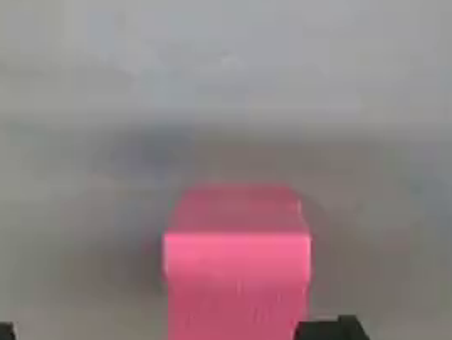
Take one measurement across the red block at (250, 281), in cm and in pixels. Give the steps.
Actual size: about 5.7 cm
Edge pixels: (167, 281), (308, 281)
Size in the image = 308 - 167 = 141 px
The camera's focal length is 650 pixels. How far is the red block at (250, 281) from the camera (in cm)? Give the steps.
Depth = focal length * actual size / size in the image = 650 * 5.7 / 141 = 26.3 cm
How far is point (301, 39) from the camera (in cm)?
37.4
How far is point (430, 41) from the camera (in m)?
0.37
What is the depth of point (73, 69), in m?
0.38
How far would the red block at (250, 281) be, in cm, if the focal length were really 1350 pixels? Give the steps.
Depth = focal length * actual size / size in the image = 1350 * 5.7 / 141 = 54.6 cm
